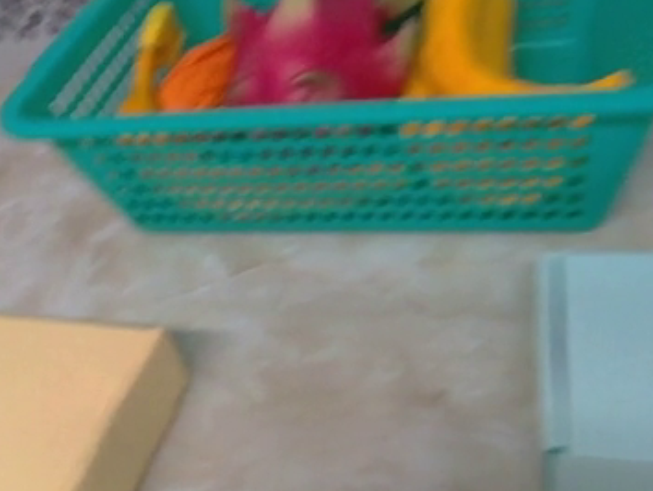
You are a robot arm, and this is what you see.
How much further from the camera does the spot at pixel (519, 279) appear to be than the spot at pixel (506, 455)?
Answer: 0.069 metres.
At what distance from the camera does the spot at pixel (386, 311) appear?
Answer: 0.372 metres.
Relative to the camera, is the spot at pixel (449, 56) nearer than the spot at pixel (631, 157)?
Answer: No.
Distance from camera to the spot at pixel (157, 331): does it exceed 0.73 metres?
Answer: No.
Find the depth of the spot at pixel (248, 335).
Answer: 0.377 metres.
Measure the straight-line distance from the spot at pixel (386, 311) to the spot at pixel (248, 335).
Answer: 0.073 metres.
